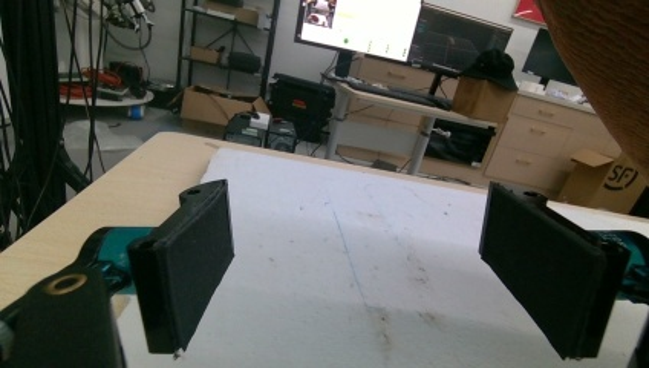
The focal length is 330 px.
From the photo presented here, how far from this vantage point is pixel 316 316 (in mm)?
204

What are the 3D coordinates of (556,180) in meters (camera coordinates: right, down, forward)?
(2.152, -0.039, 3.064)

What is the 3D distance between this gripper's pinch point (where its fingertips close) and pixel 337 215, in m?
0.229

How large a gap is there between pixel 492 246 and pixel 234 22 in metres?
3.300

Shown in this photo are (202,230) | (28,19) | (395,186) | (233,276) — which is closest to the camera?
(202,230)

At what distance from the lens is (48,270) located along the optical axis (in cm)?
20.6

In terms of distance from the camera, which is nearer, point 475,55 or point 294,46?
point 475,55

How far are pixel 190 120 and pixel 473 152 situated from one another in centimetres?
244.1

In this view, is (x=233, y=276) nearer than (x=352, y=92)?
Yes

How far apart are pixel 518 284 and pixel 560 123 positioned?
3506mm

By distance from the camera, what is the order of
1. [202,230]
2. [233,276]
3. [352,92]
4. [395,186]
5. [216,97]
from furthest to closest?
[216,97]
[352,92]
[395,186]
[233,276]
[202,230]

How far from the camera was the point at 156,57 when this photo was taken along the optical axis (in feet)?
10.010

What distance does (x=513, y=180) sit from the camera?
306.4cm

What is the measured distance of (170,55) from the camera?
304.9 centimetres

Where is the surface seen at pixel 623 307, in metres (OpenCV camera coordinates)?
(0.271, 0.111, 0.299)

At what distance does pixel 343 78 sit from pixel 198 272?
6.227ft

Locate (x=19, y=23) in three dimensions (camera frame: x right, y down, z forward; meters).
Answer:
(-0.786, -0.412, 0.851)

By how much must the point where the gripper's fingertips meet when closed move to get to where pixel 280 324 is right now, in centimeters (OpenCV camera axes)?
(-3.5, 7.4, 7.9)

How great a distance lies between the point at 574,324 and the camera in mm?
73

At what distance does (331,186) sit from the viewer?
41.1cm

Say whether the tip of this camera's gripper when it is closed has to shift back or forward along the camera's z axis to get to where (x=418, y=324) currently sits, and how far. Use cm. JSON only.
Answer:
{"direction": "forward", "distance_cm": 10.5}

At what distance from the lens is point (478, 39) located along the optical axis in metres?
1.896

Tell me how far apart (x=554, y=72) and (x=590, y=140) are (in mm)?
679

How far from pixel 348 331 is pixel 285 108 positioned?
267.5cm

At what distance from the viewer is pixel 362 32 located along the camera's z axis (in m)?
1.741

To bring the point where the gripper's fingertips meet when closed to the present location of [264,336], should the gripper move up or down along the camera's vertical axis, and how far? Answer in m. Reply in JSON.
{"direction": "down", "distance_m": 0.076}
